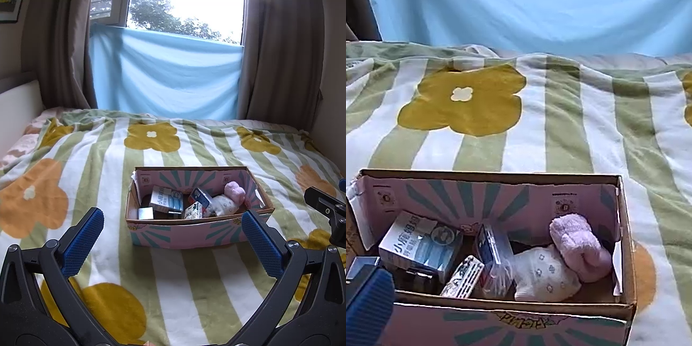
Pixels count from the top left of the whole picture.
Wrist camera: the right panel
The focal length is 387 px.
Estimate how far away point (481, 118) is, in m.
0.69
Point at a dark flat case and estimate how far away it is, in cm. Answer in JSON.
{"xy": [492, 245], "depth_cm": 39.3}
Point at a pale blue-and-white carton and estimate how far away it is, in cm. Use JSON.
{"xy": [421, 250], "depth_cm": 41.5}
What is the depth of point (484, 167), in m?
0.56
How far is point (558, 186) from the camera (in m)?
0.41
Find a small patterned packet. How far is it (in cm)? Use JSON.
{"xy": [464, 279], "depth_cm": 36.9}
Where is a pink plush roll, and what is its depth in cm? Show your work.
Location: (581, 241)
Endpoints: (562, 259), (596, 236)
Size in pixels = √((596 - 562)² + (259 - 236)²) = 41 px
Actual size ≈ 4.1 cm
Depth = focal length × actual size / size in pixels = 387 × 4.1 / 41 = 38.7 cm
